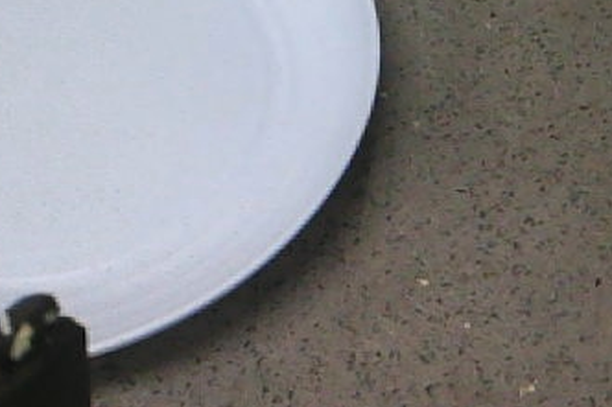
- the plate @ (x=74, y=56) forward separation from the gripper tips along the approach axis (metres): 0.22
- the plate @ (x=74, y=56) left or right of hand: left
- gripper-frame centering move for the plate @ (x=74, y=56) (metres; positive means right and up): (-0.10, -0.03)
